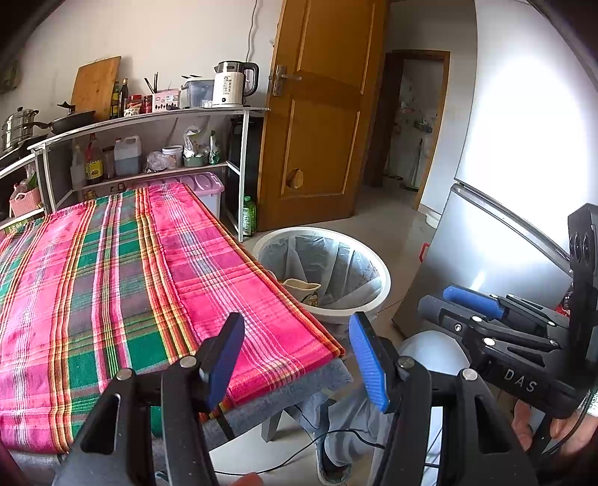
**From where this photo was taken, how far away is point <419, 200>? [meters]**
Around 2.237 meters.

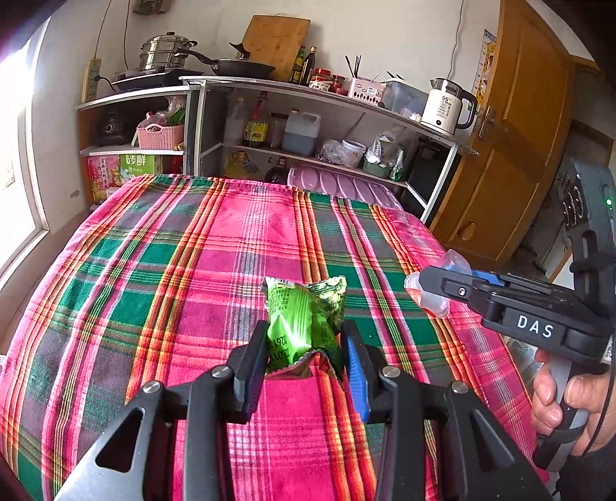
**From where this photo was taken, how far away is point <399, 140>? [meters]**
Around 1.087 meters.

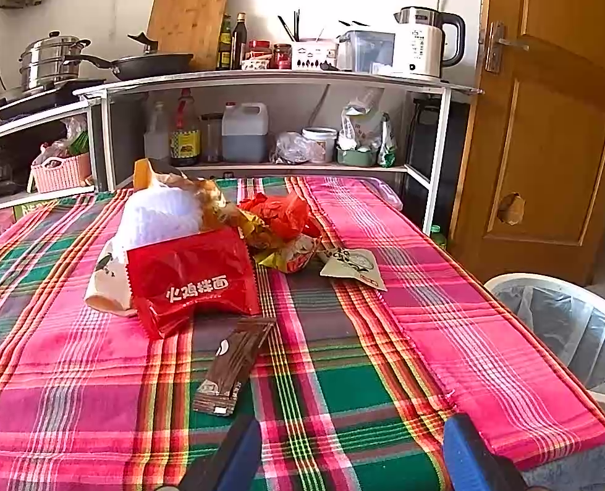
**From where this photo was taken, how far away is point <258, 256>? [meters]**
Around 0.339 meters.

